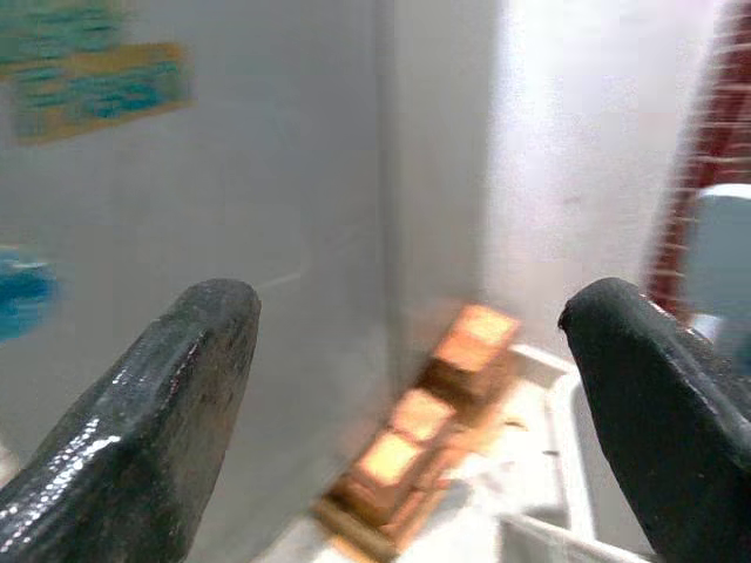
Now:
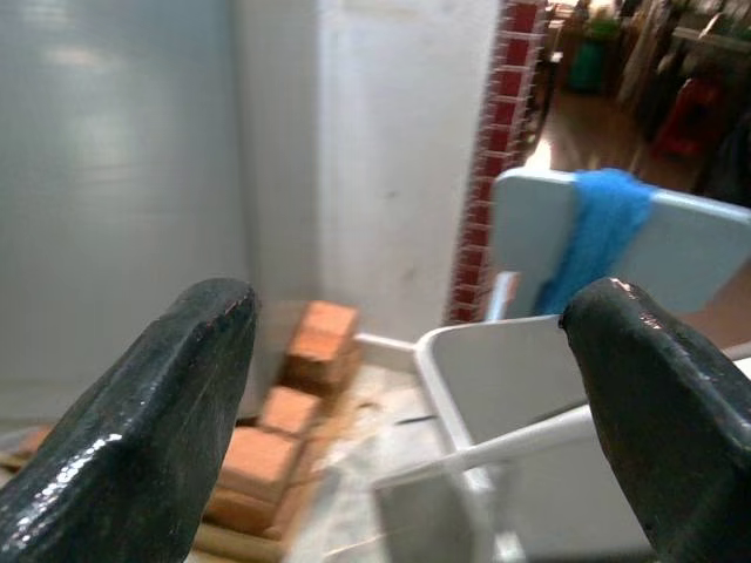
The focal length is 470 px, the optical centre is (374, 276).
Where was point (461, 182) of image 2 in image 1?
[659, 192]
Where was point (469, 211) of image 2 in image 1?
[666, 229]
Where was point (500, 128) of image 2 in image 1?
[723, 127]
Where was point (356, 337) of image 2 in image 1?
[513, 349]
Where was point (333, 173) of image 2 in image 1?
[505, 172]
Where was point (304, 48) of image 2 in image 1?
[480, 39]
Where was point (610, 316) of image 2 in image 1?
on the gripper
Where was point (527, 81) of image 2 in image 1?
out of view
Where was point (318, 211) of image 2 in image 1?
[484, 212]
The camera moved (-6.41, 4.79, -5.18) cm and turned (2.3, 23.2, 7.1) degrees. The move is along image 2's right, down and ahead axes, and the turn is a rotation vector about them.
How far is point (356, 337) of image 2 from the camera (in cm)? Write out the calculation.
Match in image 1: (513, 349)
Lens distortion: small
With the camera's turn undone = (513, 349) rotated by (-2.3, -23.2, -7.1) degrees = (328, 360)
Shift in x = 328 - 356 = -28 px
Pixels from centre = 328 - 374 = -46 px
Depth = (focal length × move right - pixels from centre × move ahead) / shift = (470 × (-6.41) - (-46) × (-5.18)) / (-28) = (-3012.7 - 238.28) / (-28) = -3250.98 / (-28) = 116.1 cm
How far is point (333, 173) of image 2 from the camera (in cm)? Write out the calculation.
Match in image 1: (505, 172)
Lens distortion: small
With the camera's turn undone = (505, 172) rotated by (-2.3, -23.2, -7.1) degrees = (299, 191)
Shift in x = 299 - 333 = -34 px
Pixels from centre = 299 - 374 = -75 px
Depth = (focal length × move right - pixels from centre × move ahead) / shift = (470 × (-6.41) - (-75) × (-5.18)) / (-34) = (-3012.7 - 388.5) / (-34) = -3401.2 / (-34) = 100.0 cm
